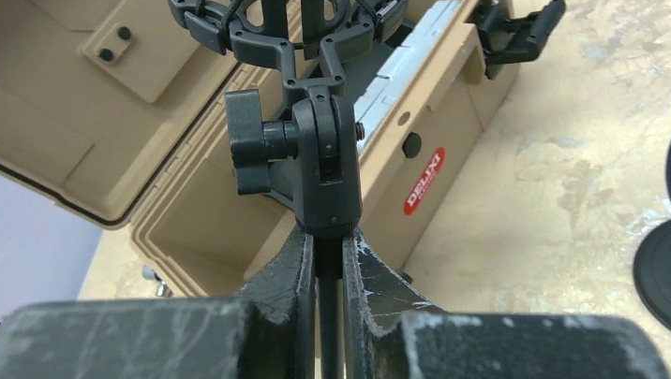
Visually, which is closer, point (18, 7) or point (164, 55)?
point (18, 7)

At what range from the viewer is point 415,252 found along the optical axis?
0.453m

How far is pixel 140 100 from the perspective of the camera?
0.446m

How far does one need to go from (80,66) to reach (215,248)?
9.63 inches

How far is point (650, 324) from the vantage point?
12.68 inches

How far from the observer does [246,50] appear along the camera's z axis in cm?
13.3

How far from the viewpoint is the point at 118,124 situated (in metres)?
0.439

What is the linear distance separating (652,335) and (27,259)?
91.6 cm

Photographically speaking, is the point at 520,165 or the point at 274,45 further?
the point at 520,165

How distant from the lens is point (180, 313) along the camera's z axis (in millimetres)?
34

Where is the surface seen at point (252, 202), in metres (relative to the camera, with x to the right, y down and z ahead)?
(-0.105, 0.016, 0.517)

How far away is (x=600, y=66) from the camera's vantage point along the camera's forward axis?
0.449 m

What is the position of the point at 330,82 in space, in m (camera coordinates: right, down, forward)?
(-0.002, -0.031, 0.116)

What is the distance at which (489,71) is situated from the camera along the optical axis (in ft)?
1.242

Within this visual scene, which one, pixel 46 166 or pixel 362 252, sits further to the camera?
pixel 46 166

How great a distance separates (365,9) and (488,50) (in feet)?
0.874

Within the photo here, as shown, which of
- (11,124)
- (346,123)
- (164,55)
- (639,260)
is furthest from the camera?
(164,55)

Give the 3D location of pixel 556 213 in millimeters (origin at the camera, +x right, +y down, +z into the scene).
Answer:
(216, 24, 398)

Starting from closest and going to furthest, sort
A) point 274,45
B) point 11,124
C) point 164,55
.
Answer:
1. point 274,45
2. point 11,124
3. point 164,55

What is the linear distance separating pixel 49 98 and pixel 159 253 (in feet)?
0.608

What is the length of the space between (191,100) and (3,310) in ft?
1.823

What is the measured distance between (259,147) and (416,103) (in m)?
0.243

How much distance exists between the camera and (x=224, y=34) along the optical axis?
13.4 cm
